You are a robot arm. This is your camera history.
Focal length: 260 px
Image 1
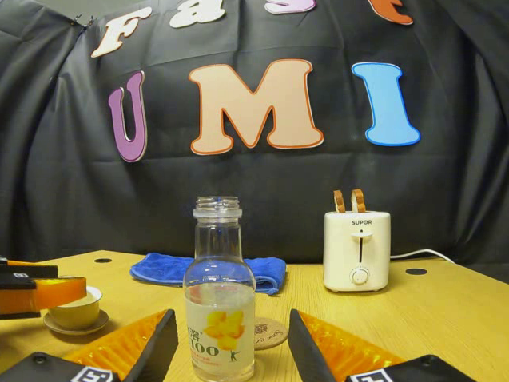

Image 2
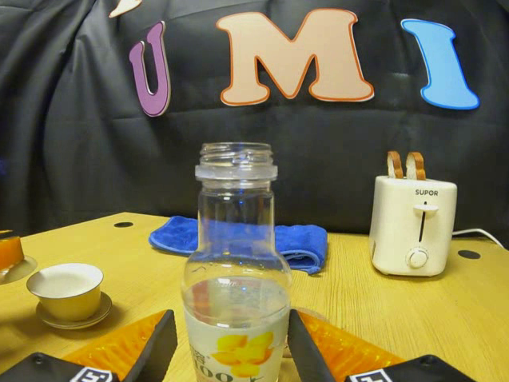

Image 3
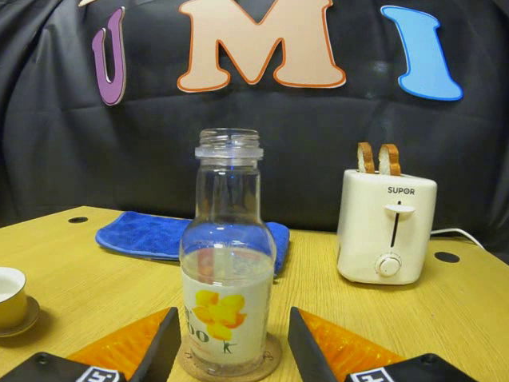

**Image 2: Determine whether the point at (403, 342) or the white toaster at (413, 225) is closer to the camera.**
the point at (403, 342)

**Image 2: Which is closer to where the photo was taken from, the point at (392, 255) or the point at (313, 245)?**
the point at (392, 255)

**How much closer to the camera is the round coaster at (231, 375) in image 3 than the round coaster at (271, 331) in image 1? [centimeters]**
13.2 centimeters

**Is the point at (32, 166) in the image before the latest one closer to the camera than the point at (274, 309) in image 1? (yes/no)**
no

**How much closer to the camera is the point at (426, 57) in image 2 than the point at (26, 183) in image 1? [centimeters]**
35.3 centimeters

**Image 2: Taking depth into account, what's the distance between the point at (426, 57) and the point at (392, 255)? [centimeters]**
52.4 centimeters

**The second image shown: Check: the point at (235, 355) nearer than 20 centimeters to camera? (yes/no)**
yes

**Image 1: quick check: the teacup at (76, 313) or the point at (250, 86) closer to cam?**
the teacup at (76, 313)

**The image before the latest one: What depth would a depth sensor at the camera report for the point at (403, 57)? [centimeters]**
43.9 centimeters

